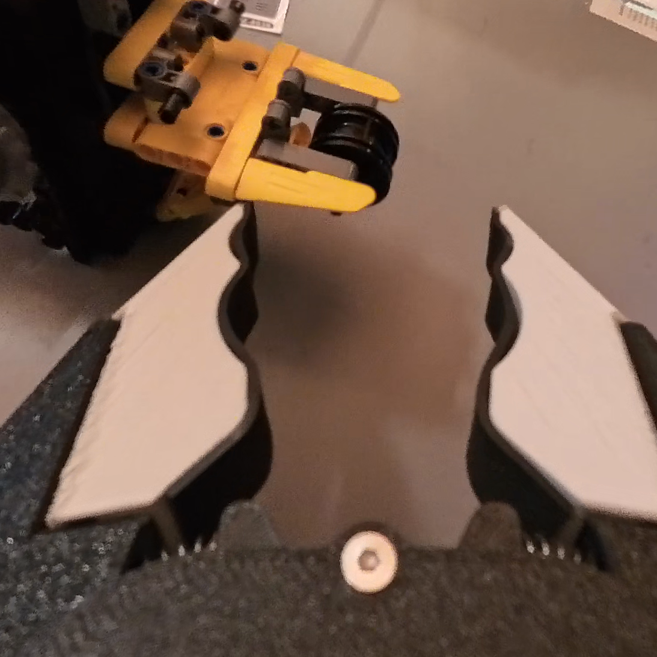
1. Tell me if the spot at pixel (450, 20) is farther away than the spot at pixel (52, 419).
Yes.
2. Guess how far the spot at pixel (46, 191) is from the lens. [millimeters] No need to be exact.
158 millimetres.
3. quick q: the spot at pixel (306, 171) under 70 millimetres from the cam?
No.
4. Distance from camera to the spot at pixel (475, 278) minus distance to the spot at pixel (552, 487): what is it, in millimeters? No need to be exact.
151 millimetres.
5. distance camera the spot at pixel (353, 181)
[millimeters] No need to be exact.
139 millimetres.
